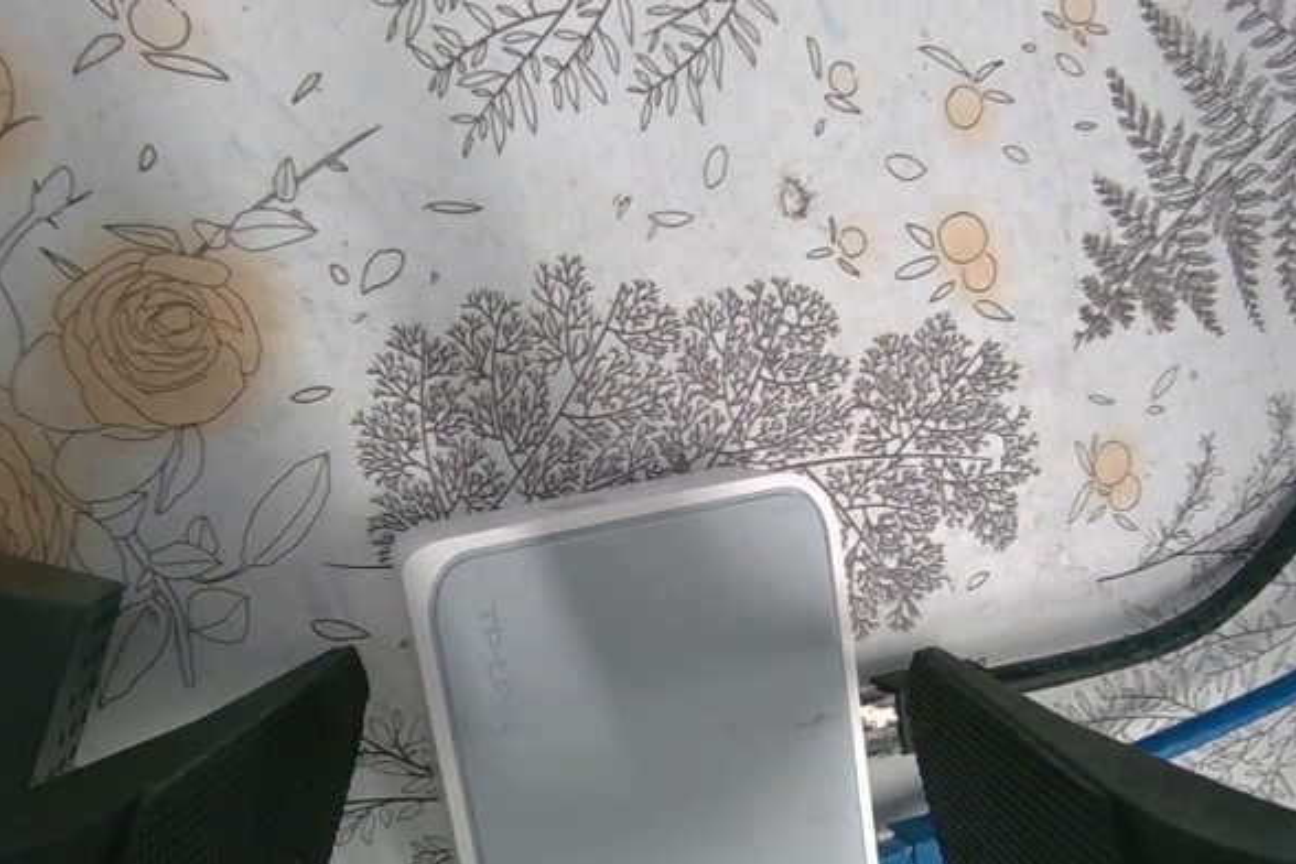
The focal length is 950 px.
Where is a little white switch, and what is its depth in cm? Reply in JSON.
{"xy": [640, 750], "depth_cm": 14.7}
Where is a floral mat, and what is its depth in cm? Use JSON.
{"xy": [640, 221], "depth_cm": 16.0}
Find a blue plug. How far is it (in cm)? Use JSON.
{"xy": [915, 849], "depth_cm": 17.8}
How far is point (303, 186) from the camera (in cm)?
14.2
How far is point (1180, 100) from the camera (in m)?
0.20
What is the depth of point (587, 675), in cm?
14.2
